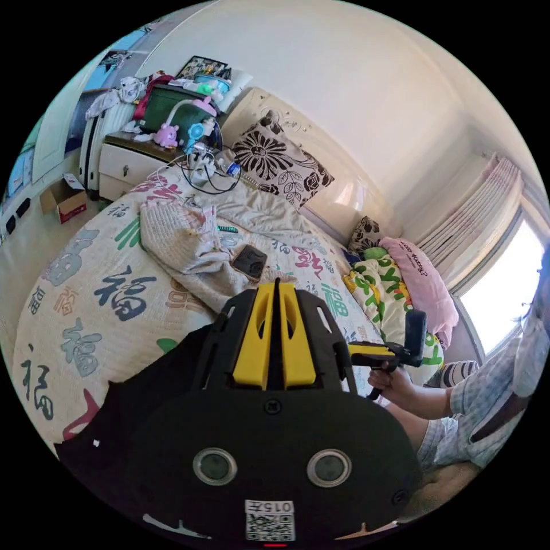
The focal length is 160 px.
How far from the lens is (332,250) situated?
1.03m

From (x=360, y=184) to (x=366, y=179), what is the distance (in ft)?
0.27

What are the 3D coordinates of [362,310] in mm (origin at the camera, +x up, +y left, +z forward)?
(-160, -455, 779)

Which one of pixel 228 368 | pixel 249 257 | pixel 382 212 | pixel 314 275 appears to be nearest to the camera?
pixel 228 368

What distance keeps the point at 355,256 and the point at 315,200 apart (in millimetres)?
565

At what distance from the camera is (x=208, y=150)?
0.64 meters

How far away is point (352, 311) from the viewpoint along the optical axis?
0.68m

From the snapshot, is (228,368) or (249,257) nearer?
(228,368)

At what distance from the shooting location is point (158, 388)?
0.16 m

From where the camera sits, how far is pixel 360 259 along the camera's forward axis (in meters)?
1.25

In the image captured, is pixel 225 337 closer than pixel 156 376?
Yes

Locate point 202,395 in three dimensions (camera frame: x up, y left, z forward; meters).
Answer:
(-0.043, 0.028, 0.047)

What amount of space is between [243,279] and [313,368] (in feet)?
1.02

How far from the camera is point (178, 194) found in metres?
0.45

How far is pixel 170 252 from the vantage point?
11.63 inches

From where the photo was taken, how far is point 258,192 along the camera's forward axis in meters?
0.72

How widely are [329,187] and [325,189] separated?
4.8 cm

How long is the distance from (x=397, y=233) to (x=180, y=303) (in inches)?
84.27

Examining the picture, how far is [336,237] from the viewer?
1.42 metres

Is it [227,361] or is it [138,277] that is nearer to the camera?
[227,361]

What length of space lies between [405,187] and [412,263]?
3.231ft

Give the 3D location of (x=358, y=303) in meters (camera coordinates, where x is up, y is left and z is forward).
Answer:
(-0.120, -0.431, 0.790)

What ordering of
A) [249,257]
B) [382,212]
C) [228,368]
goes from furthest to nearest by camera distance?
[382,212] → [249,257] → [228,368]
